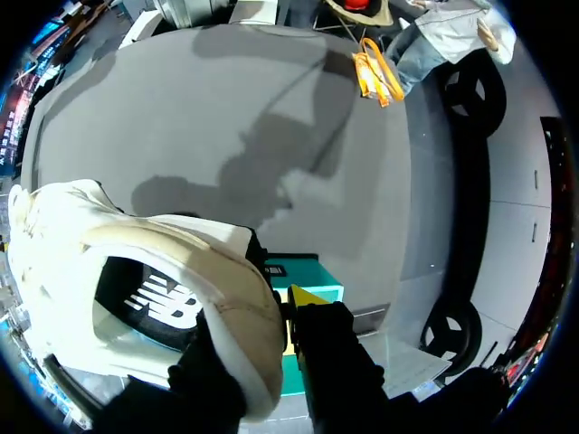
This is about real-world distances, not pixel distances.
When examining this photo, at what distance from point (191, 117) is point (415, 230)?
1.769 metres

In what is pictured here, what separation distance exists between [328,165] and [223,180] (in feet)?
0.734

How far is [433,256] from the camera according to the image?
1493mm

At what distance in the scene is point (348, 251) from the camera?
42.6 cm

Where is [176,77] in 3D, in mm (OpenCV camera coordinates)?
(-258, -336, 315)

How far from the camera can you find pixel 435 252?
4.902 feet

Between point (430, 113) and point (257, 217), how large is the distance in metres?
2.199

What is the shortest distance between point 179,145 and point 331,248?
0.403m

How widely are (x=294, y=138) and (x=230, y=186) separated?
16.7cm

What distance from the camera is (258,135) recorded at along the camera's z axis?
0.368 metres

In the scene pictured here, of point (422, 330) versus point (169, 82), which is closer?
point (169, 82)

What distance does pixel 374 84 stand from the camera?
390 millimetres

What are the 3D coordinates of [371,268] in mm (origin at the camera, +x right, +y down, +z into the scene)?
(225, 135, 445)

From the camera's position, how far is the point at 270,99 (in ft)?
1.191

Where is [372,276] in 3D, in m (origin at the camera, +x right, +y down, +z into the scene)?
(0.232, 0.157, 0.448)

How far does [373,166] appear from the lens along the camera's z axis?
0.419 m

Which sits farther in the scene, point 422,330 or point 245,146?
point 422,330

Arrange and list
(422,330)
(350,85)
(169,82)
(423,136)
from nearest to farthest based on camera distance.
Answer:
(169,82), (350,85), (423,136), (422,330)

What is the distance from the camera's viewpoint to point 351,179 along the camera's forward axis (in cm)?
41.2

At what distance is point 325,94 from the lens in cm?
38.2

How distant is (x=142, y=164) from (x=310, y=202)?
38.7cm

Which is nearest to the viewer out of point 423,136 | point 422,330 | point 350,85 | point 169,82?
point 169,82

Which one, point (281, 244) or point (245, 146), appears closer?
point (245, 146)
